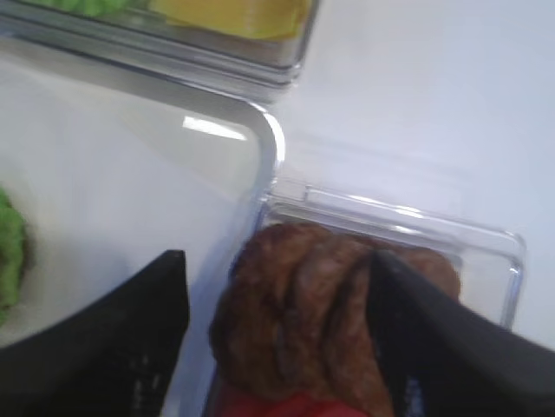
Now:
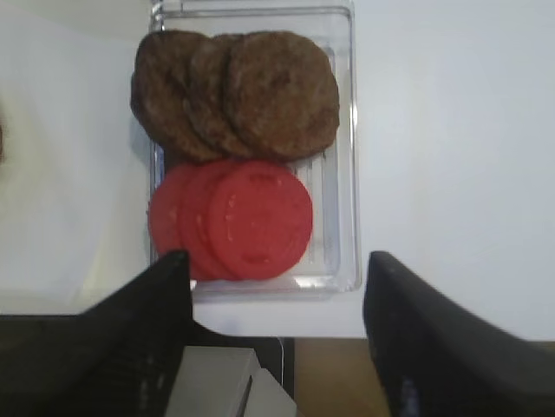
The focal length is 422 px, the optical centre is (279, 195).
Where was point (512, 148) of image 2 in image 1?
out of view
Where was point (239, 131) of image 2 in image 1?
[338, 386]
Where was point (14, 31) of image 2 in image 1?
[70, 130]
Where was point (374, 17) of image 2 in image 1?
[520, 233]
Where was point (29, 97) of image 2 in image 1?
[67, 220]
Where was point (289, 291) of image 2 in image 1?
out of view
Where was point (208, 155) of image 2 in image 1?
[285, 394]
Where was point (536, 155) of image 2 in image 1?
out of view
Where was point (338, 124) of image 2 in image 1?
hidden
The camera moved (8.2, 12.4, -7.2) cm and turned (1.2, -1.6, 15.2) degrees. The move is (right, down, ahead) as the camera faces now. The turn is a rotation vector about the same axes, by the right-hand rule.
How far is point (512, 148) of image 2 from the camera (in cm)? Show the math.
In image 1: out of view, so can't triangulate
Estimated depth ~ 32.1 cm
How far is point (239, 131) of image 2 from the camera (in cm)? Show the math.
In image 1: (338, 386)
Lens distortion: small
With the camera's turn undone = (338, 386) rotated by (-1.2, 1.6, -15.2) degrees = (401, 374)
Parallax in y = 374 - 131 = 243 px
Pixels from centre = 374 - 195 = 179 px
Depth = (focal length * move down - pixels from centre * move ahead) / parallax = (422 * 12.4 - 179 * (-7.2)) / 243 = (5232.8 - (-1288.8)) / 243 = 6521.6 / 243 = 26.8 cm
